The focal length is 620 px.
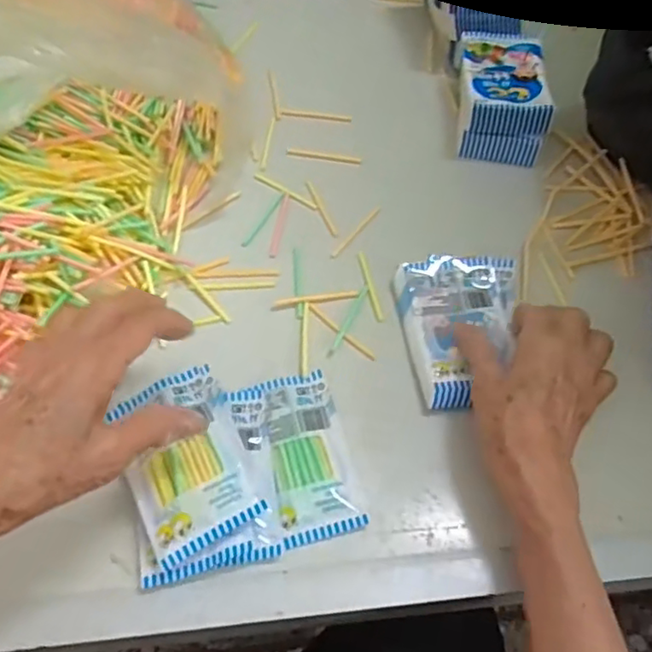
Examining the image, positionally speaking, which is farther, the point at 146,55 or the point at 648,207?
the point at 648,207

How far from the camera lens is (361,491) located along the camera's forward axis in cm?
37.3

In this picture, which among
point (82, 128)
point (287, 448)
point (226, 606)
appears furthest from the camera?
point (82, 128)

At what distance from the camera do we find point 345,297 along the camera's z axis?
449mm

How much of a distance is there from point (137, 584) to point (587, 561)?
242mm

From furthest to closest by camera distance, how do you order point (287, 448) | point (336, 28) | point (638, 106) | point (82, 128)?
point (336, 28) → point (82, 128) → point (638, 106) → point (287, 448)

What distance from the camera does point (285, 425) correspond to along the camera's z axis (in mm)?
391

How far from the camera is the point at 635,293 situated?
1.507 ft

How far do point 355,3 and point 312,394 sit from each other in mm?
449

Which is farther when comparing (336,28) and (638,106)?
(336,28)

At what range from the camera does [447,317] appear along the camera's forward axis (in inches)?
17.20

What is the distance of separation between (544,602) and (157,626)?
0.671ft

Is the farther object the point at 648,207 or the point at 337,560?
the point at 648,207

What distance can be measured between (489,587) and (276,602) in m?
0.120

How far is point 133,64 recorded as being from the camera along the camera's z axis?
0.448 m

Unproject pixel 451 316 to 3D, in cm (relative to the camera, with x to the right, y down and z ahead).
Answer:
(8.9, -0.7, 43.8)

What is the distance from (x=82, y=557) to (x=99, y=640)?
0.148ft

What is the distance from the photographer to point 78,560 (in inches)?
13.73

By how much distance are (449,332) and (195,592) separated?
0.756 ft

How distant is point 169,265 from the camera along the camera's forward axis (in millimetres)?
452

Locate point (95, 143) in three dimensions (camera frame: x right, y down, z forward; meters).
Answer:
(-0.184, -0.145, 0.491)

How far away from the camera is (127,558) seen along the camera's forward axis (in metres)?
0.348

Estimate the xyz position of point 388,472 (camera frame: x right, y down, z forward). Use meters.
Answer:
(0.039, 0.091, 0.383)
